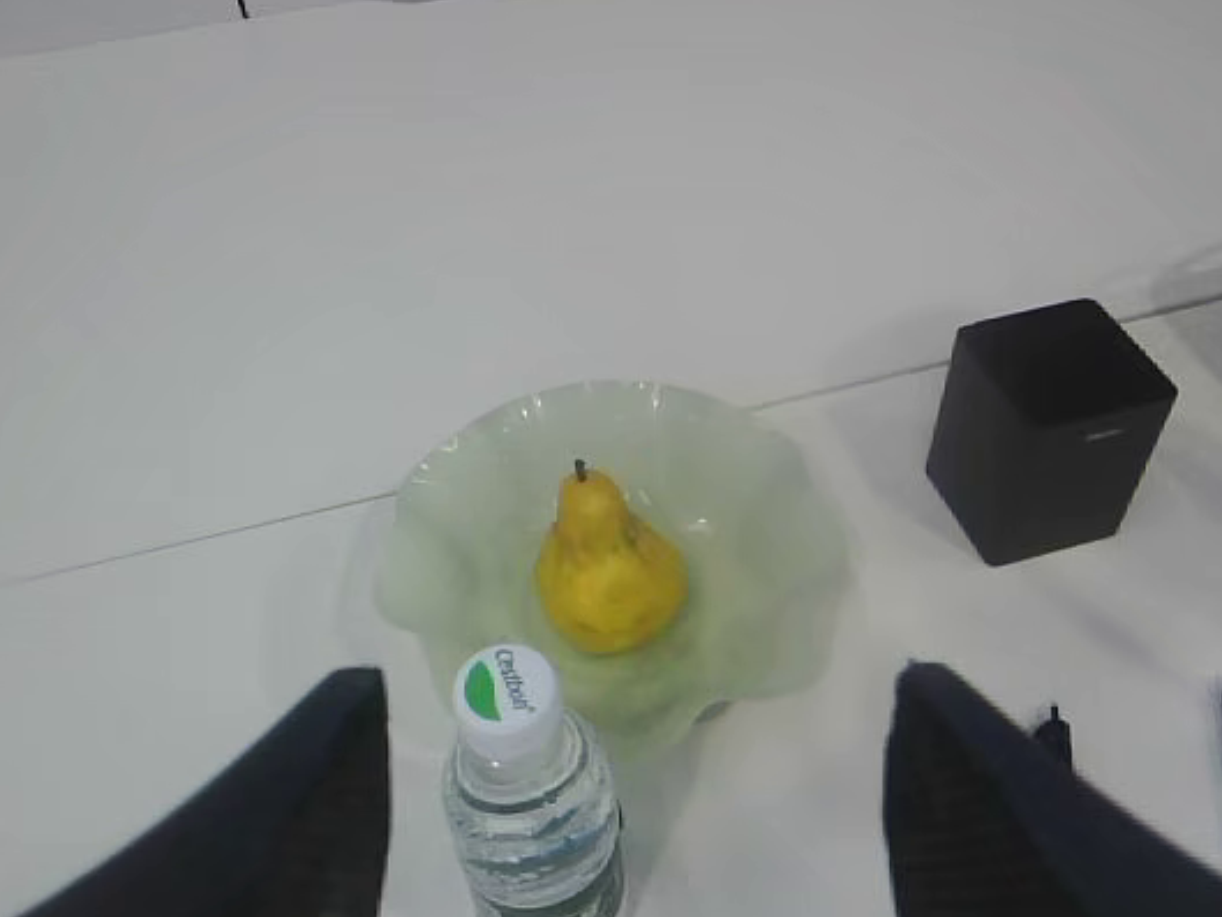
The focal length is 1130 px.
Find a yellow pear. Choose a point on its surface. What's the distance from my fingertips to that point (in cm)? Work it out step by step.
Where the fingertips would meet: pixel (637, 746), depth: about 12.0 cm
Yellow pear: pixel (608, 571), depth: about 51.3 cm
Ahead = object depth - fingertip depth = 51.3 - 12.0 = 39.3 cm
Right of the fingertips: about -0.5 cm
Down from the fingertips: about 2.5 cm
Straight-line distance = sqrt(ahead^2 + right^2 + down^2) = sqrt(39.3^2 + (-0.5)^2 + 2.5^2) = 39.4 cm
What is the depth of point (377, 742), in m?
0.12
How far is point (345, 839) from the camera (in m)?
0.10
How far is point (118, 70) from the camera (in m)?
0.97
